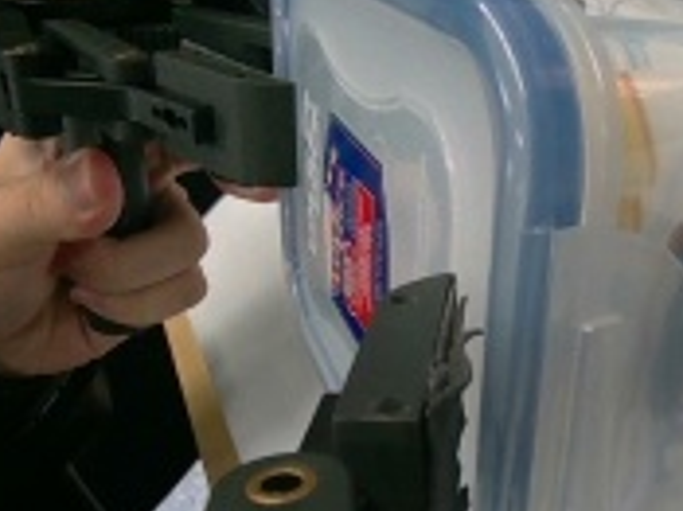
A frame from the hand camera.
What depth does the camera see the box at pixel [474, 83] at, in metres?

About 0.093 m.

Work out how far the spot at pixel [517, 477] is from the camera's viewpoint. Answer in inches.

About 3.5 in.

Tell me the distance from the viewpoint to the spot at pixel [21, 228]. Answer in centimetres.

About 26.1 cm.

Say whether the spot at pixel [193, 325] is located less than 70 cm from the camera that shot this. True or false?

True.

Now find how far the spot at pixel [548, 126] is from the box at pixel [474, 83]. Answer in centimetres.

About 1.5 cm.

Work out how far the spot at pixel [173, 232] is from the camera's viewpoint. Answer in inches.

About 11.2 in.

